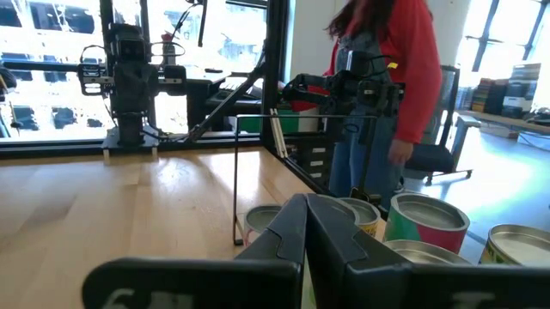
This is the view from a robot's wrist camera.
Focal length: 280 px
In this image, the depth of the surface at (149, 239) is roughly 38 cm.
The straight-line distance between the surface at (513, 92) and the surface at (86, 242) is 273 cm.
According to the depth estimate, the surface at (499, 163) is 305 cm from the camera.
